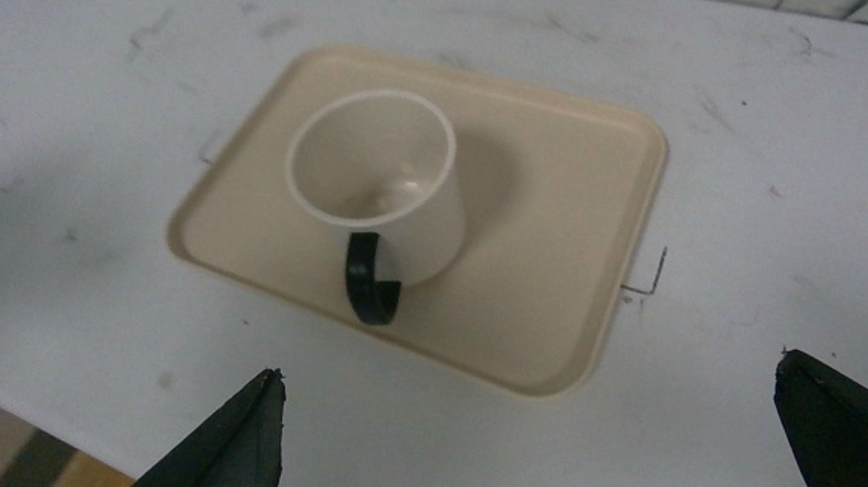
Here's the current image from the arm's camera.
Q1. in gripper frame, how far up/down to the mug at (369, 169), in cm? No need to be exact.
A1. 10 cm down

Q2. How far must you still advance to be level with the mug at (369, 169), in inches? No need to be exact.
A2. 12 in

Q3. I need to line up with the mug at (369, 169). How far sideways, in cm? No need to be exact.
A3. 7 cm left

